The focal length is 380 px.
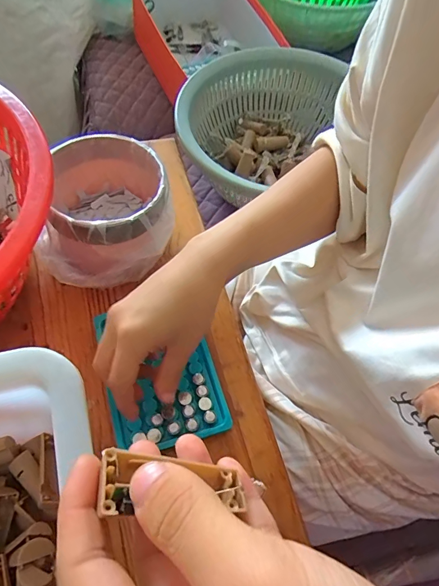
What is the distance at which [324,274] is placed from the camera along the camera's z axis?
0.365m

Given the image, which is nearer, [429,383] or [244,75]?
[429,383]

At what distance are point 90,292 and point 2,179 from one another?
14.5 centimetres

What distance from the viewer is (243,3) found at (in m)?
0.743

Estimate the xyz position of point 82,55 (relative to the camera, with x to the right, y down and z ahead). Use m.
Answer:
(-0.268, -0.454, 0.769)

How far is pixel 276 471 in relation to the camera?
0.307 meters

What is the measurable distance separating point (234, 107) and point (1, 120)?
1.230ft

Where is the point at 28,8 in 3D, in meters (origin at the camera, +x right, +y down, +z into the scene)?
(-0.307, -0.448, 0.634)

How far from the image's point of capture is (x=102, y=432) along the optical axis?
309 mm

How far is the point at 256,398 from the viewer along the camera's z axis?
340 millimetres

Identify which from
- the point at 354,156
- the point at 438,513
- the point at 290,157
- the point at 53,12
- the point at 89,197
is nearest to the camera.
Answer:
the point at 354,156

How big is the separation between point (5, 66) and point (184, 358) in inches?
27.09

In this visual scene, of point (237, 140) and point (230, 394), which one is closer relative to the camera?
point (230, 394)

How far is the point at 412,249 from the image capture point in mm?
241

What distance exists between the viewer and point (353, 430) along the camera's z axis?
0.326 metres

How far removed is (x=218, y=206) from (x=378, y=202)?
0.332 metres

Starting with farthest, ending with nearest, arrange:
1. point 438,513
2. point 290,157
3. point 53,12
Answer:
point 53,12 > point 290,157 > point 438,513

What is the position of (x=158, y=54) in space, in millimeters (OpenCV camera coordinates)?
(-119, -449, 767)

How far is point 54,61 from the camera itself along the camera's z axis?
2.401 ft

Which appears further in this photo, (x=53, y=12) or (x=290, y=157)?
(x=53, y=12)

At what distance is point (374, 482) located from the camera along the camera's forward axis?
12.77 inches

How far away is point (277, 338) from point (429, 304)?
0.520 feet

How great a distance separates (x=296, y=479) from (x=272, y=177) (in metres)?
0.402
